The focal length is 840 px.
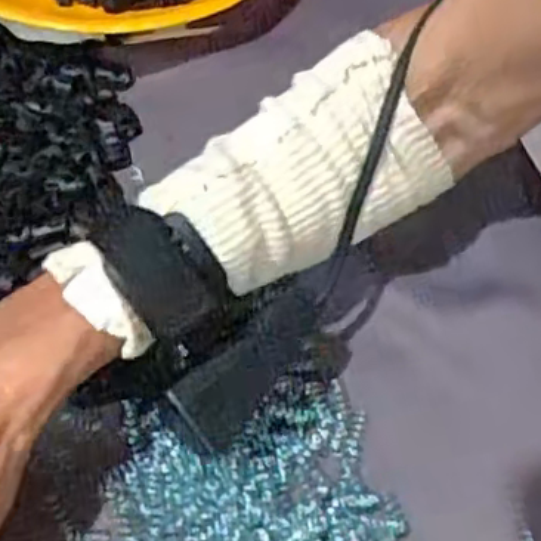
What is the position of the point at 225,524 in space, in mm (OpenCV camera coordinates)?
(-19, 96, 340)

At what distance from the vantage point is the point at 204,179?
0.312 m

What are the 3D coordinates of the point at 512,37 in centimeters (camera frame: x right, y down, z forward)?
(8.7, -8.4, 30.8)

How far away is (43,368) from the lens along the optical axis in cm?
29.3

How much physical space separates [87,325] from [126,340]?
0.016 metres

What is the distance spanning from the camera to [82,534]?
0.348 metres

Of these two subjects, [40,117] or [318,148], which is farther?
[40,117]

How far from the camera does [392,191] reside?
0.348 metres

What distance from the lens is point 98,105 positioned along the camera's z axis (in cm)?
46.2

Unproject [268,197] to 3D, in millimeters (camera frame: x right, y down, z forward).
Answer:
(-1, -28, 320)

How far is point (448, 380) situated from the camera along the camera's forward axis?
0.382m

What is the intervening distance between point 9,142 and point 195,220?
16.9cm

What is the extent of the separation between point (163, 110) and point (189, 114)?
0.016 metres

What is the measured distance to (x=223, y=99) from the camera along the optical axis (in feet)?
1.597

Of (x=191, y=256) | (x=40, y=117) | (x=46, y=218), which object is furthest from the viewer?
(x=40, y=117)

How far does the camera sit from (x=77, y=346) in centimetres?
29.7

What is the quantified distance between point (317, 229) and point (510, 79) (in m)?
0.091

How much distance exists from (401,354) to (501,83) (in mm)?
129

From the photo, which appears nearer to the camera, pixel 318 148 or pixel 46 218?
pixel 318 148

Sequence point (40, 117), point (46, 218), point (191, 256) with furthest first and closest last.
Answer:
point (40, 117)
point (46, 218)
point (191, 256)

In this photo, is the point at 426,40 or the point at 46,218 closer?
the point at 426,40

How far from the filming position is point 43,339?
0.976ft

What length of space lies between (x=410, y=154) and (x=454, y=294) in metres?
0.085
